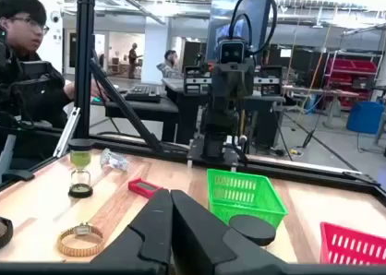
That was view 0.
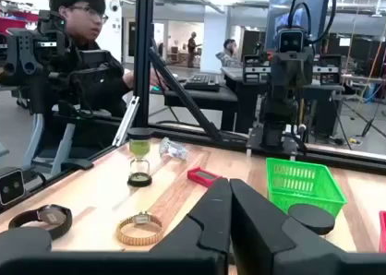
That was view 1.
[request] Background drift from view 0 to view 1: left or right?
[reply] right
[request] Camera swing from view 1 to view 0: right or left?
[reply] right
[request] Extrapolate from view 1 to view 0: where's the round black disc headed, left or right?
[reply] left
